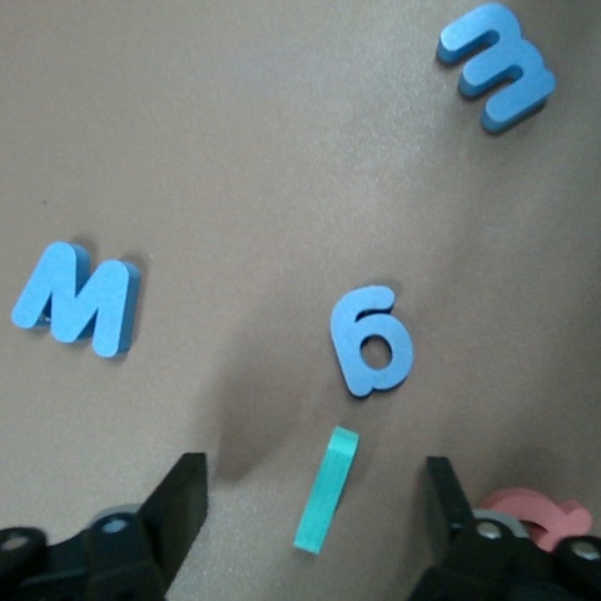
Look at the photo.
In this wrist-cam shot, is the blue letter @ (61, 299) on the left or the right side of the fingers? left
